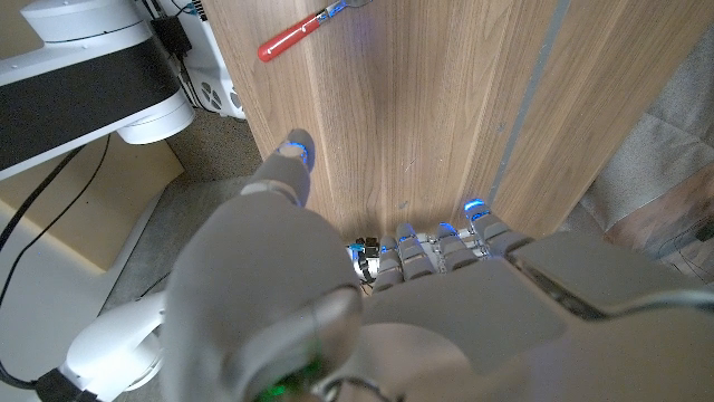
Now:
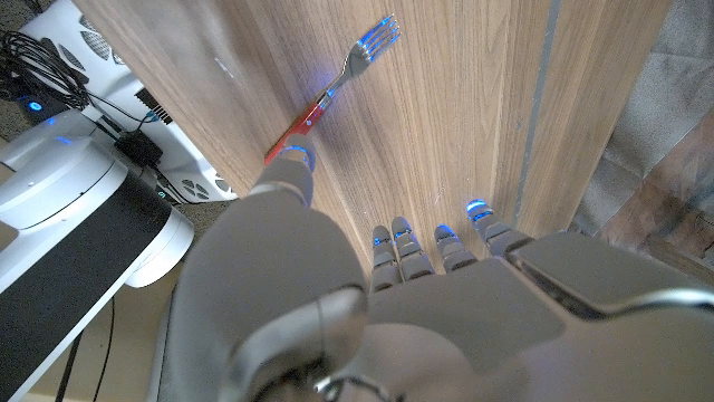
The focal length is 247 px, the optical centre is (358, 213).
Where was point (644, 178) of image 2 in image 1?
[606, 231]
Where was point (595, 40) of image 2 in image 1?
[591, 74]
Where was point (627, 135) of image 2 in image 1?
[604, 186]
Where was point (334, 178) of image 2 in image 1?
[317, 98]
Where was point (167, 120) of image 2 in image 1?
[204, 17]
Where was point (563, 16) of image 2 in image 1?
[563, 34]
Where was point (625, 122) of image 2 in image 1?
[607, 173]
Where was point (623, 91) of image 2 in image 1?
[611, 140]
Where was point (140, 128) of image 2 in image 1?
[177, 16]
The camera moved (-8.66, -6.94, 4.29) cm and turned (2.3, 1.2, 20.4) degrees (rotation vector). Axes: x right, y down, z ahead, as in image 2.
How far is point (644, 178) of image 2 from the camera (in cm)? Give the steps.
Same point in image 1: (606, 231)
Lens distortion: small
Corrected for the turn = (606, 231) rotated by (-2.3, -1.2, -20.4) degrees = (588, 156)
Parallax in x = 588 - 644 = -56 px
Pixels from centre = 588 - 358 = 230 px
Depth = (focal length * move right - pixels from centre * move ahead) / parallax = (247 * (-8.66) - 230 * 4.29) / (-56) = (-2139.02 - 986.7) / (-56) = -3125.72 / (-56) = 55.8 cm
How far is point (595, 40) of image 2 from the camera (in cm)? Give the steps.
Same point in image 1: (591, 74)
Lens distortion: small, but non-square pixels can throw off triangulation
Depth by eye ≈ 38.8 cm
